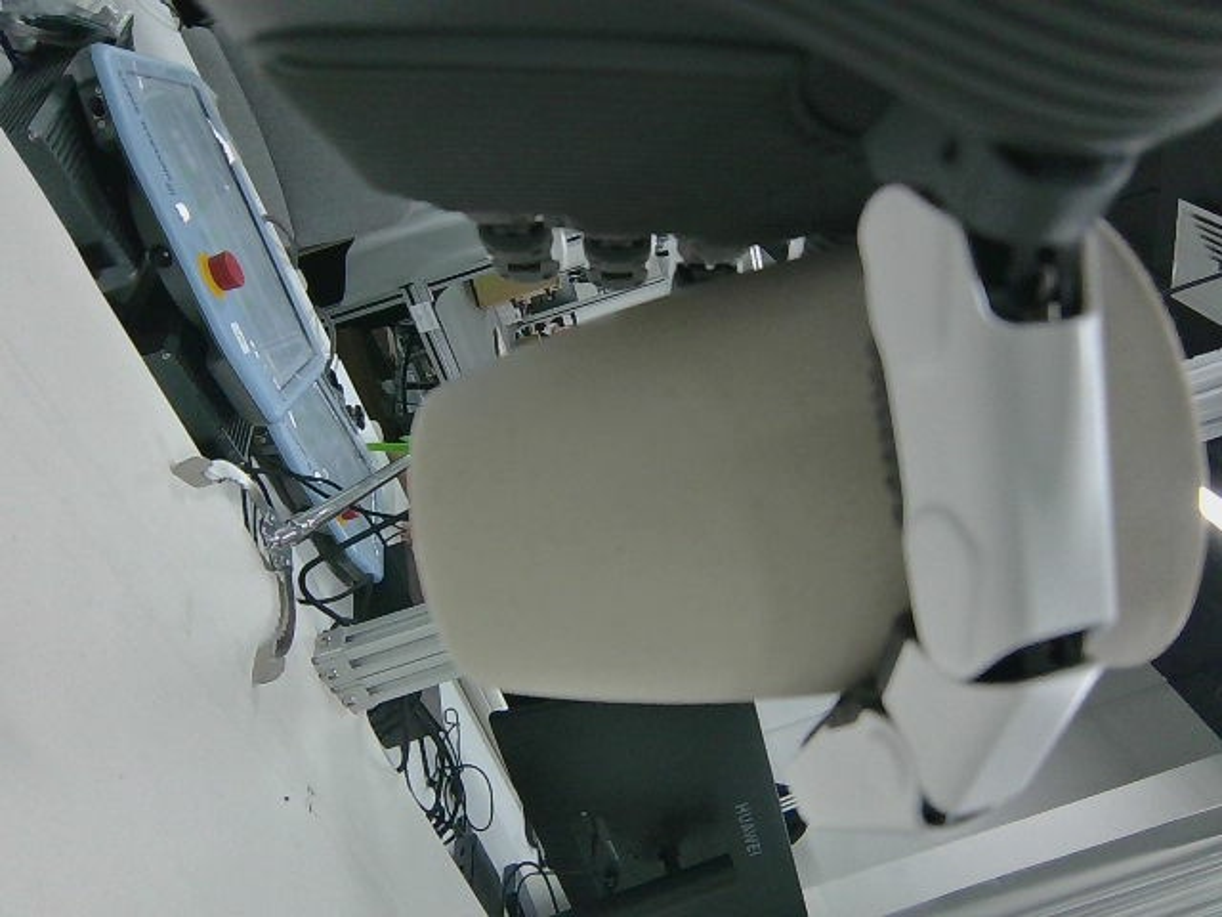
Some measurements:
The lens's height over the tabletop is 28.7 centimeters.
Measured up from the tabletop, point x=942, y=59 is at 31.5 centimeters.
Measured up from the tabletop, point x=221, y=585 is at 0.0 centimeters.
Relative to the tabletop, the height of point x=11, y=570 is 0.0 centimeters.
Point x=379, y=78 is 27.4 centimeters above the tabletop.
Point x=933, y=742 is 30.7 centimeters above the tabletop.
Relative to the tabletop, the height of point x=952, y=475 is 31.3 centimeters.
